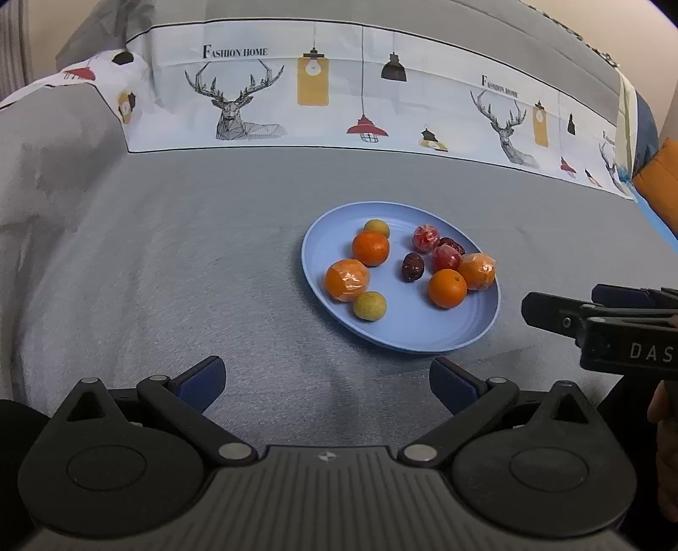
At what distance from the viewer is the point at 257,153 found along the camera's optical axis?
46.1cm

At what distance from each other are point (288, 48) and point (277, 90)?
0.325ft

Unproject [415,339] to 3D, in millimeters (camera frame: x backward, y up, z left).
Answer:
(-264, -48, -73)

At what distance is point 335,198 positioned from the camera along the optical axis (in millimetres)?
401

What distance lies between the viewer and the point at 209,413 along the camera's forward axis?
0.200 meters

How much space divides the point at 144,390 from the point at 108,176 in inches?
16.86

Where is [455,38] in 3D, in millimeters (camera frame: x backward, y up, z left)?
(-520, 566, -288)

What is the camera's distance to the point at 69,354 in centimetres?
20.0

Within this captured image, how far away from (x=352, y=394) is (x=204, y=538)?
0.653 ft

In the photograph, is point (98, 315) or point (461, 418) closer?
point (461, 418)

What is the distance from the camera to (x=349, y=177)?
44.3cm

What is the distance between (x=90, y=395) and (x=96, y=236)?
317 mm

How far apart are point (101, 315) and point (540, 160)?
36.77 inches

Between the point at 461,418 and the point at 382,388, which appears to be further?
the point at 382,388

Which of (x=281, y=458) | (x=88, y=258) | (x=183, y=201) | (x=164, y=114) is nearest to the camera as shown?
(x=281, y=458)

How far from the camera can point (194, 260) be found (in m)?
0.295

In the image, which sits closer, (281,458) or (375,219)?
(281,458)

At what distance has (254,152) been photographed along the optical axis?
18.22 inches

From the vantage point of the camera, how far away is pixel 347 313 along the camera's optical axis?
27.1cm

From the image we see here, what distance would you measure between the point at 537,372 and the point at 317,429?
0.216m

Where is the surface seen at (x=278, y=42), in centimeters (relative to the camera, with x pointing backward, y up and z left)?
(-48.2, 47.6, 10.4)

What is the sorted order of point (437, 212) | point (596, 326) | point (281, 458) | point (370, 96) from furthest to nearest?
point (370, 96)
point (437, 212)
point (596, 326)
point (281, 458)

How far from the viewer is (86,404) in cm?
7.0
